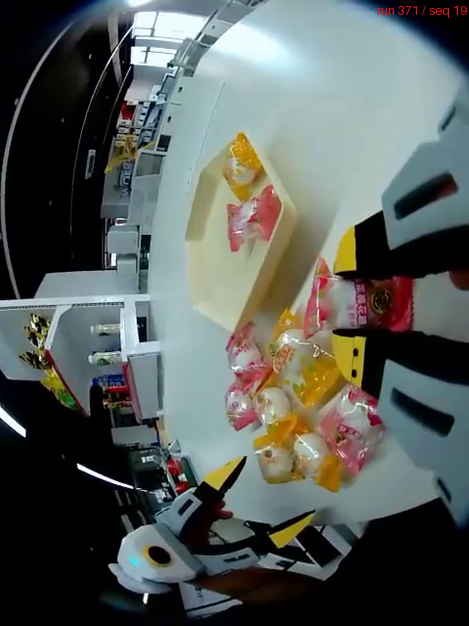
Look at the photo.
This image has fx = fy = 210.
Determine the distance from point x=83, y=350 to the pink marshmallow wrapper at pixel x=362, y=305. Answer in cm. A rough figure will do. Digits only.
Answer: 126
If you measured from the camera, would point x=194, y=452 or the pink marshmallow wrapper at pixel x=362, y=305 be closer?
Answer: pink marshmallow wrapper at pixel x=362, y=305
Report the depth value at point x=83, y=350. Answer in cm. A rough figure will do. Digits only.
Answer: 90
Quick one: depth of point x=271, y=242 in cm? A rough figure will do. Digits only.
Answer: 13
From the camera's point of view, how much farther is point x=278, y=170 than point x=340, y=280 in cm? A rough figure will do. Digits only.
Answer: 6
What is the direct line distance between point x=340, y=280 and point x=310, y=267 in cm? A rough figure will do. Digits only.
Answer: 5
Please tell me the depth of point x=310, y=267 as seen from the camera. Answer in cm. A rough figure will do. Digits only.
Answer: 14
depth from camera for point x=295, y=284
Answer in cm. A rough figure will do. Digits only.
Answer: 16
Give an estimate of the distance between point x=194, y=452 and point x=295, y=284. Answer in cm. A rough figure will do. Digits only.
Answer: 59
